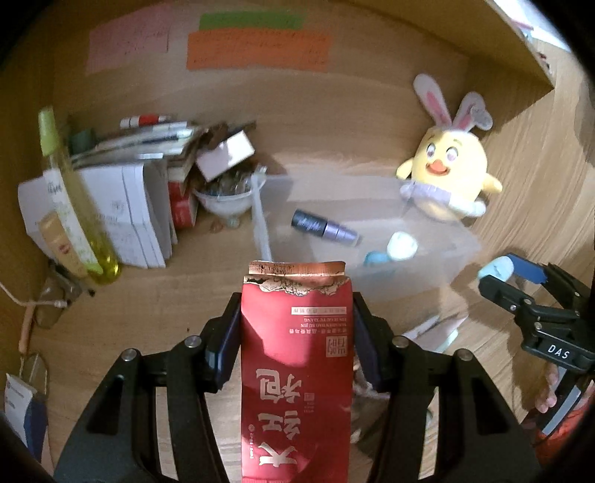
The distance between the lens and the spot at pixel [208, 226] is 0.308 metres.
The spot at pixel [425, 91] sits 0.302 metres from the camera.
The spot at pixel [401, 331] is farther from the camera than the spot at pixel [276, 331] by 0.116 metres.
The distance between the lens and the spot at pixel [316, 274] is 0.115 metres.
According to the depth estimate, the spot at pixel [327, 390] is 0.086 metres from the camera.
